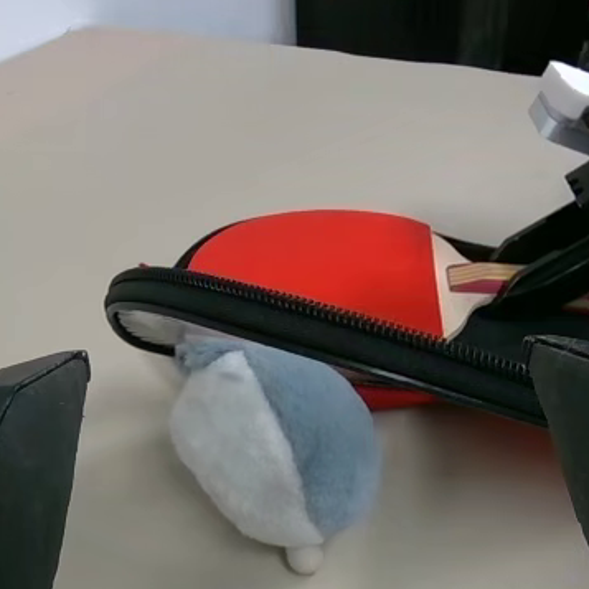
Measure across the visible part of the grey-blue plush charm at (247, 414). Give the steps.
True size ≈ 8.8 cm
Edges: (176, 352), (362, 516)
Apparent size = √((362 − 176)² + (516 − 352)²) = 248 px
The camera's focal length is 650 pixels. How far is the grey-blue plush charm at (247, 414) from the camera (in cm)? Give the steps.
Depth = focal length × true size ÷ apparent size = 650 × 8.8 ÷ 248 = 23.1 cm
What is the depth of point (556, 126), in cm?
26.5
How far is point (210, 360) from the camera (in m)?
0.229
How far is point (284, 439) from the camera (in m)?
0.211
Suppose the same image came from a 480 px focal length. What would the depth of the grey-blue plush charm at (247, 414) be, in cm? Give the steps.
Depth = focal length × true size ÷ apparent size = 480 × 8.8 ÷ 248 = 17.0 cm
